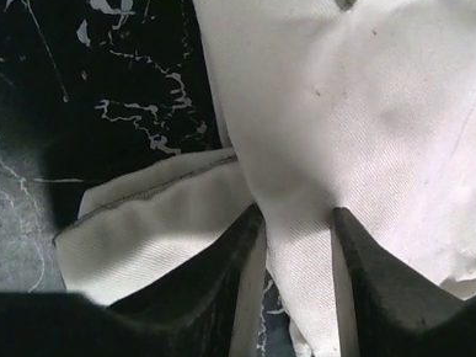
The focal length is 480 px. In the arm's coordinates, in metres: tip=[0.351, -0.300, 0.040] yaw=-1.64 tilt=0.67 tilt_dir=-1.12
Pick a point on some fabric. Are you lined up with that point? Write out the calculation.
Fabric: pixel (379, 107)
Where the gripper would land if it went straight down: (298, 216)
Offset right in the image ≈ 0.027 m
Offset up in the image ≈ 0.032 m
Image right, in the arm's axes = (cos(yaw), sin(yaw)) = (cos(-1.64), sin(-1.64)) = (-0.069, -0.998)
Image up, in the arm's axes = (-sin(yaw), cos(yaw)) = (0.998, -0.069)
Move = offset right * image right + offset up * image up = 0.027 * (-0.069, -0.998) + 0.032 * (0.998, -0.069) = (0.030, -0.029) m
Target = tip + move = (0.351, -0.300) + (0.030, -0.029) = (0.381, -0.329) m
Distance to move = sqrt(0.030^2 + (-0.029)^2) = 0.042 m
Lined up (within 0.02 m)? 0.042 >= 0.02, so no
